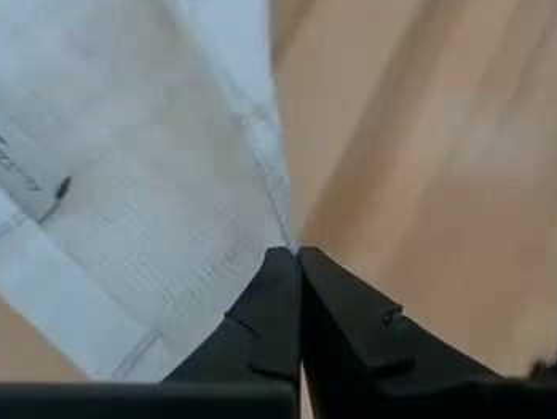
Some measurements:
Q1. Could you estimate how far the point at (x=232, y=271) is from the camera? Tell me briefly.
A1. Estimated at 0.170 metres.

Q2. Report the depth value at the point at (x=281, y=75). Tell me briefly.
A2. Somewhere near 0.179 metres.

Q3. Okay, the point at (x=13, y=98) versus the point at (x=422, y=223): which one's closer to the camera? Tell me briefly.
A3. Closer: the point at (x=13, y=98)

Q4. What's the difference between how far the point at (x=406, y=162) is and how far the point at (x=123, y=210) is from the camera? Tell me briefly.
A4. Depth difference is 0.058 metres.

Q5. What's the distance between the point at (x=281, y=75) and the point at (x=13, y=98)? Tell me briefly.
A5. Around 0.087 metres, point to point.

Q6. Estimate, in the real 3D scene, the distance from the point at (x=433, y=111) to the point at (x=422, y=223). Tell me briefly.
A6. About 0.047 metres, straight-line.

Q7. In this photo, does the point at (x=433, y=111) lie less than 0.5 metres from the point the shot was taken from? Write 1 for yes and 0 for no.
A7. 1

